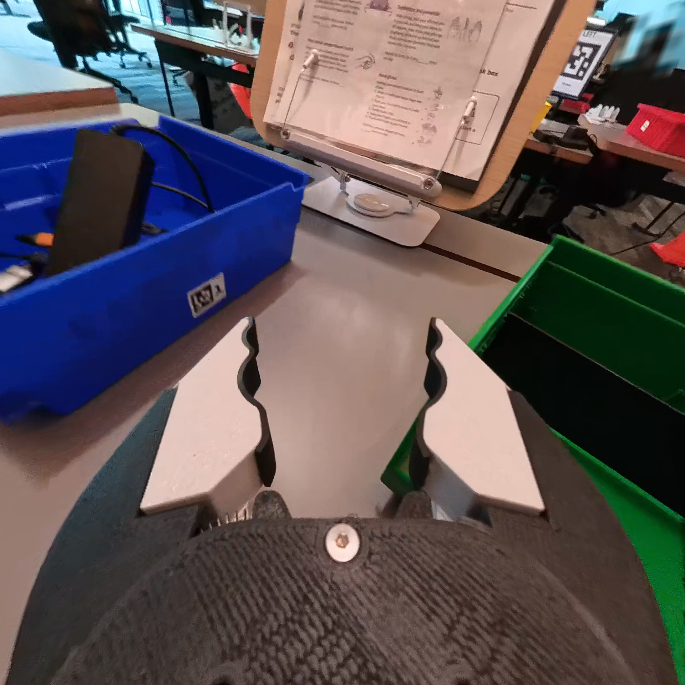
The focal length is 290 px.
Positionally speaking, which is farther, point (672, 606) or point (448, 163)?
point (448, 163)

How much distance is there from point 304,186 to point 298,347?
0.166 meters

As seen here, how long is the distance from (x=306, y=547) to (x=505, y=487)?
4.4cm

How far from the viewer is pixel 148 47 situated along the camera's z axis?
4.266 metres

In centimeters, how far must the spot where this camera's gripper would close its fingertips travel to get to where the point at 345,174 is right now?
45.0

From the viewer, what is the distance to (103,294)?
6.83 inches

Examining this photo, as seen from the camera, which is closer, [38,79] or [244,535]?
[244,535]

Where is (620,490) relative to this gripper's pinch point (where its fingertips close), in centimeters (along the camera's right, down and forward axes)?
(22.3, 13.3, 7.8)

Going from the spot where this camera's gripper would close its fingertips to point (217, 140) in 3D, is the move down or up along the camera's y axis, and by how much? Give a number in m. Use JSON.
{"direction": "up", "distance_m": 0.213}

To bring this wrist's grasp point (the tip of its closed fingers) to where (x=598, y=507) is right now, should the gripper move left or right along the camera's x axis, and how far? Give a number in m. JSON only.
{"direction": "right", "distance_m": 0.052}

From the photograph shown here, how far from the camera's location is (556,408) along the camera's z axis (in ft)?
0.785

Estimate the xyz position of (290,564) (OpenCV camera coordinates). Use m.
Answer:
(-0.008, 0.036, 0.047)

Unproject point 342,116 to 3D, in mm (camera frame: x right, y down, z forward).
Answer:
(0, -271, 346)

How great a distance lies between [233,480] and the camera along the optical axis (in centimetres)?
6.5

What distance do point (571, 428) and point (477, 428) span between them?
233mm

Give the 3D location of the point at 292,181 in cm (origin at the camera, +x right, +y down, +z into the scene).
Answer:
(-5.3, -17.1, 30.4)

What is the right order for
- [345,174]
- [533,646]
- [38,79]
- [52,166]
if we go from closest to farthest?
[533,646], [52,166], [345,174], [38,79]

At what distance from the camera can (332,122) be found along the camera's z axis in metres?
0.349

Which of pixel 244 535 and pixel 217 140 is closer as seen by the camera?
pixel 244 535

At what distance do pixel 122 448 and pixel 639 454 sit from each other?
0.316m

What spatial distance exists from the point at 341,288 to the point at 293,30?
31.1 cm

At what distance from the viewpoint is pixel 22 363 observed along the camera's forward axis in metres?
0.156

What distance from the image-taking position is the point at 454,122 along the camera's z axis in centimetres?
32.1

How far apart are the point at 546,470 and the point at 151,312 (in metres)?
0.245

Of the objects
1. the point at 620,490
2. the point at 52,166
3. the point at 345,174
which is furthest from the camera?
the point at 345,174

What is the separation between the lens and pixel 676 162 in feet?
3.602

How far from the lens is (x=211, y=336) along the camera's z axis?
26.9cm
